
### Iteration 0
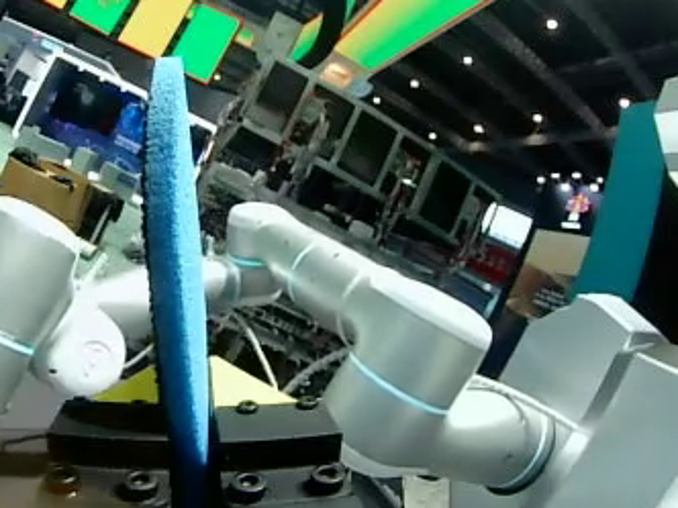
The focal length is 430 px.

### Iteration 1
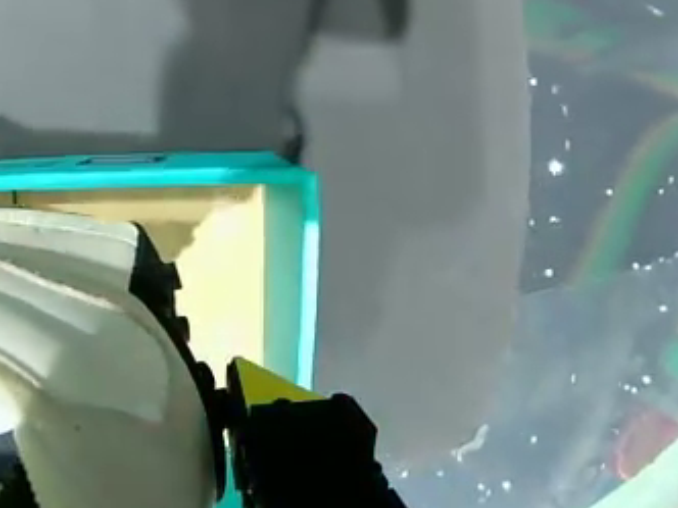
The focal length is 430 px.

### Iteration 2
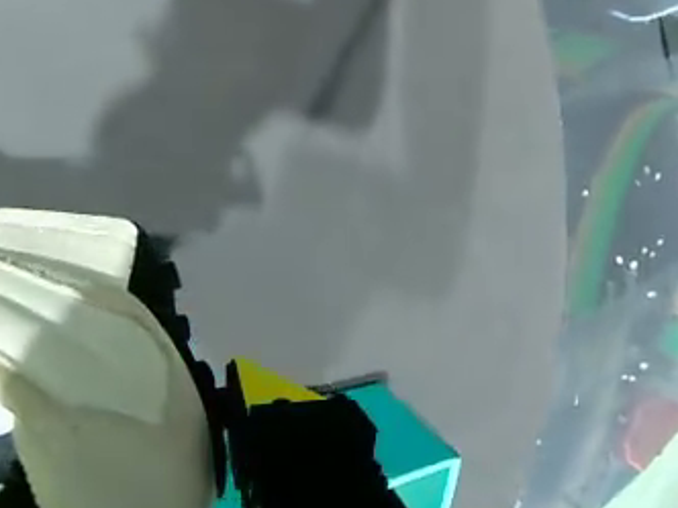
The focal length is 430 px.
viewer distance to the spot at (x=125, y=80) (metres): 0.29
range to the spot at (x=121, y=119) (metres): 0.30
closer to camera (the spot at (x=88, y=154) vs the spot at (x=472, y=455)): spot at (x=88, y=154)
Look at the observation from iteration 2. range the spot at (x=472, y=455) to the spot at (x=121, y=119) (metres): 0.55
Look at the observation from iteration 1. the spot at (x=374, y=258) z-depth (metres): 0.40
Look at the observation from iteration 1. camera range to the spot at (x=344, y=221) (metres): 0.38
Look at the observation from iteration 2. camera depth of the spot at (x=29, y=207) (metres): 0.28
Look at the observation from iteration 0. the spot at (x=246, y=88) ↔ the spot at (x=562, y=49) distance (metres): 5.18
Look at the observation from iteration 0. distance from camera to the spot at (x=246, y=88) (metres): 2.29
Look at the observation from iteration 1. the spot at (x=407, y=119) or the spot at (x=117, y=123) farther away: spot at (x=407, y=119)
